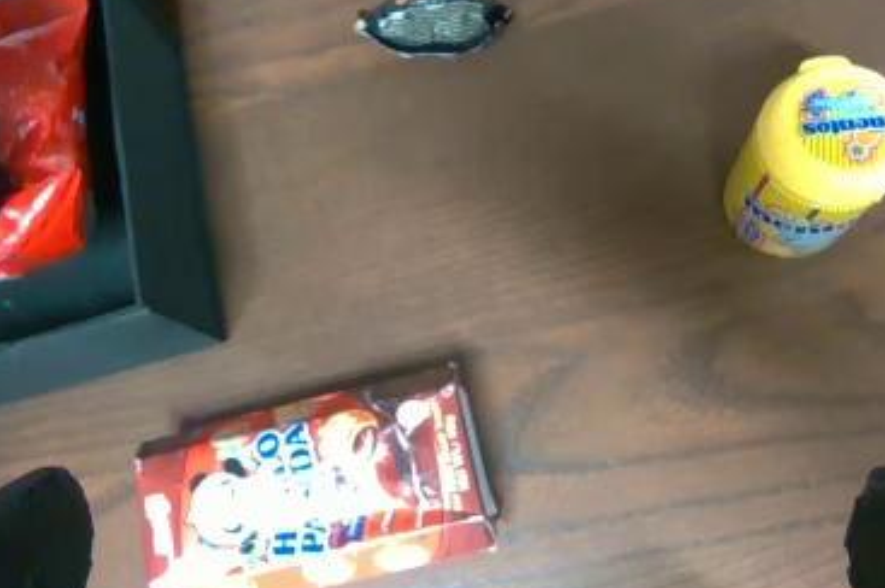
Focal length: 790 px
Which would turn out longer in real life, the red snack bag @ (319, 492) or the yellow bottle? the red snack bag
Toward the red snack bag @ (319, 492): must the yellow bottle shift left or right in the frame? left
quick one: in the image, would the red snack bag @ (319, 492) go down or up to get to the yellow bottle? up
